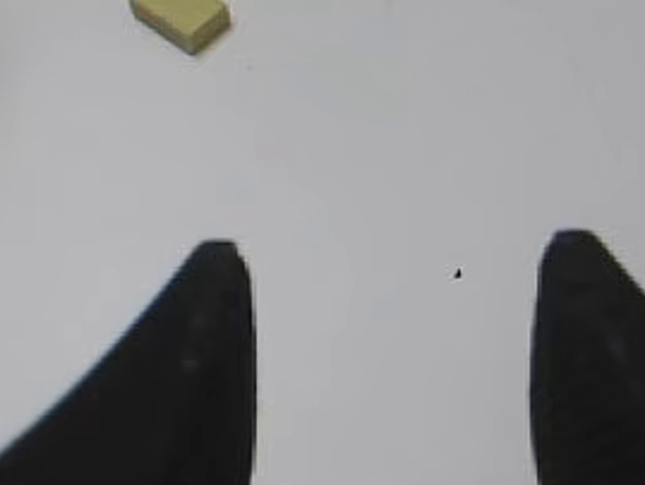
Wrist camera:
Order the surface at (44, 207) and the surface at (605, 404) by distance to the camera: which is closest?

the surface at (605, 404)

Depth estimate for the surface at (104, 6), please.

429 mm

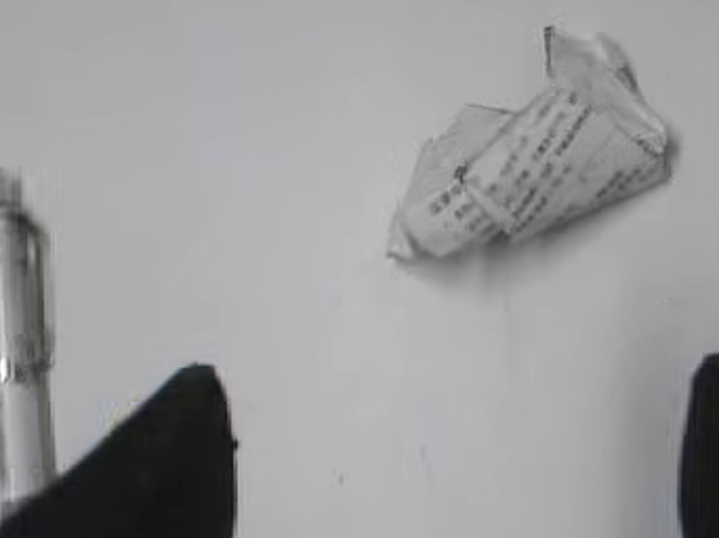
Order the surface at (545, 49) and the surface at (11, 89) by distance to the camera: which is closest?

the surface at (545, 49)

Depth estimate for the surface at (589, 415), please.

244 mm

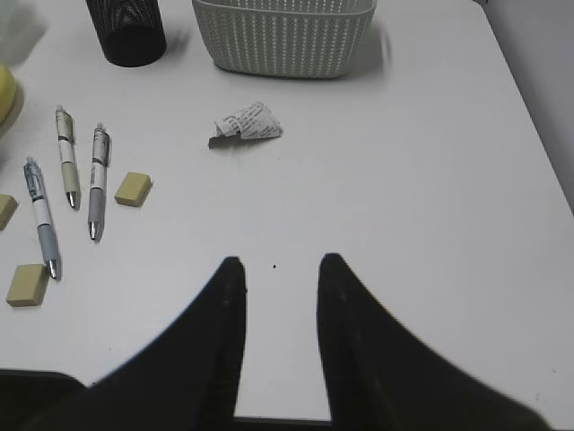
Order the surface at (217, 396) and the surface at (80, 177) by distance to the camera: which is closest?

the surface at (217, 396)

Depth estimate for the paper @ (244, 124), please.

432 mm

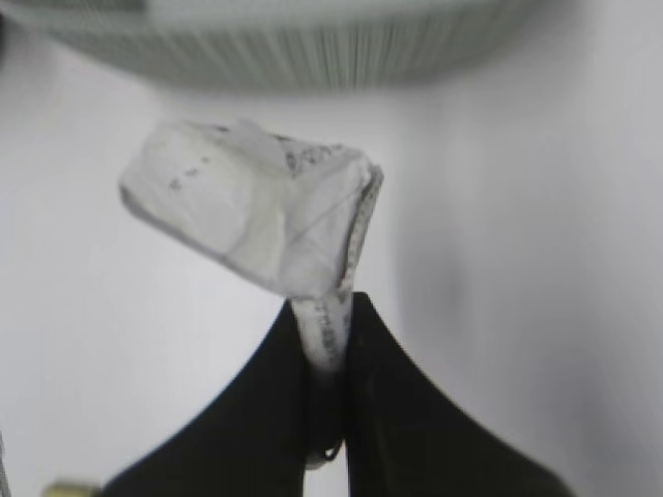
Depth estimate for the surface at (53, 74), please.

229 mm

